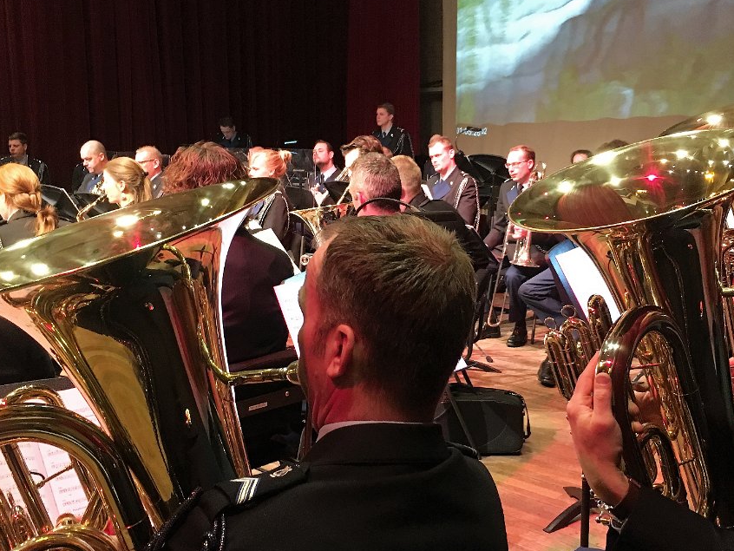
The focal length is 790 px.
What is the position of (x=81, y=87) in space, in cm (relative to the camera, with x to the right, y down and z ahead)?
(-346, -227, 968)

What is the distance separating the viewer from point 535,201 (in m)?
1.77

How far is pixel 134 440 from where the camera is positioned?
124cm

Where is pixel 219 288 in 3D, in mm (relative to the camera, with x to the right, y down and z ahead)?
(-277, 25, 1489)

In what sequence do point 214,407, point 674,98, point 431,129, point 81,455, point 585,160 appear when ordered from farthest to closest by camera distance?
point 431,129 > point 674,98 > point 585,160 > point 214,407 > point 81,455

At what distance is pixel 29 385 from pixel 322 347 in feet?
2.56

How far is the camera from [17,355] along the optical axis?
213cm

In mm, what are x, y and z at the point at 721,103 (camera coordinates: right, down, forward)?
(3293, -1595, 7375)

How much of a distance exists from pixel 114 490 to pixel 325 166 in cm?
627

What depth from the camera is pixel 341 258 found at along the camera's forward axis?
0.97m

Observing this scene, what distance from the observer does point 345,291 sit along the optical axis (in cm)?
96

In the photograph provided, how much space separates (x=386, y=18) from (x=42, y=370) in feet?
33.9

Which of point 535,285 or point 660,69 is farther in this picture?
point 660,69

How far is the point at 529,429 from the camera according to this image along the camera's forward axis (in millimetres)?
3851

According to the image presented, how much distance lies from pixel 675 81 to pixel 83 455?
7684 mm

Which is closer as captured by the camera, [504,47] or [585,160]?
[585,160]

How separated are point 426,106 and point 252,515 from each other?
11.2m

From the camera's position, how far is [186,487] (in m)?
1.25

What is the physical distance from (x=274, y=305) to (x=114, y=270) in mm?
1521

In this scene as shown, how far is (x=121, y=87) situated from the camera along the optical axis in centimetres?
1008

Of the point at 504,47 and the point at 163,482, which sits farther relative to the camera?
the point at 504,47

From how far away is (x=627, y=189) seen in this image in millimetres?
1681

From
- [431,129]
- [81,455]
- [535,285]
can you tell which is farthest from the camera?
[431,129]
